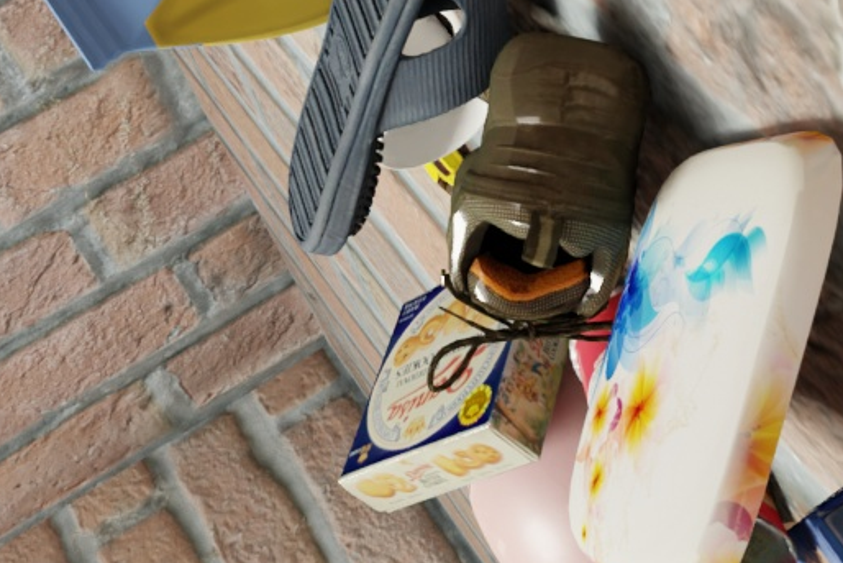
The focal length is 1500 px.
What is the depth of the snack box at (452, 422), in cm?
91.8
